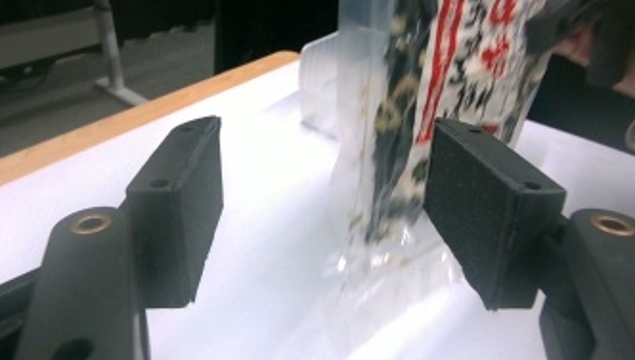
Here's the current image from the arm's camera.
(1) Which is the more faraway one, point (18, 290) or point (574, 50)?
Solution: Point (574, 50)
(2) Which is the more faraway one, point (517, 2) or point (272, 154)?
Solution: Point (272, 154)
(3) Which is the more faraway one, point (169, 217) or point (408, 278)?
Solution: Point (408, 278)
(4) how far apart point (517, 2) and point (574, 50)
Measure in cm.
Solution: 14 centimeters
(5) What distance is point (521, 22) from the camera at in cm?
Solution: 22 centimeters
